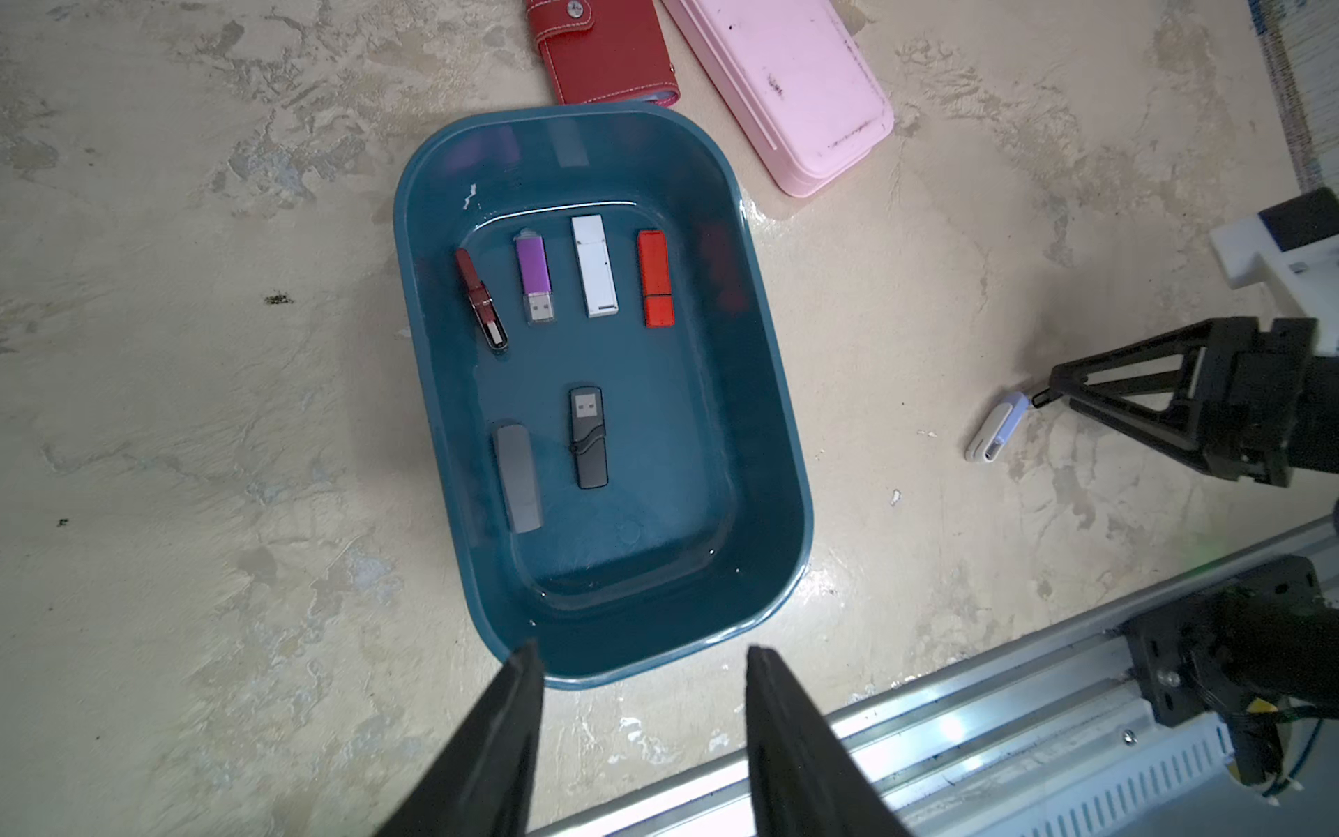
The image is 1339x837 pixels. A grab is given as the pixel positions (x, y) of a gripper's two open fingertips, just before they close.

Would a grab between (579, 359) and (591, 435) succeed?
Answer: No

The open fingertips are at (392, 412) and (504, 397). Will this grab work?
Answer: Yes

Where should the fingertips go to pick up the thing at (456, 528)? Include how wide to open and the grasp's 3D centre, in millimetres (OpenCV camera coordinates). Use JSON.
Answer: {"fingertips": [[548, 405], [620, 389]], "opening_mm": 42, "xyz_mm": [-40, -6, 274]}

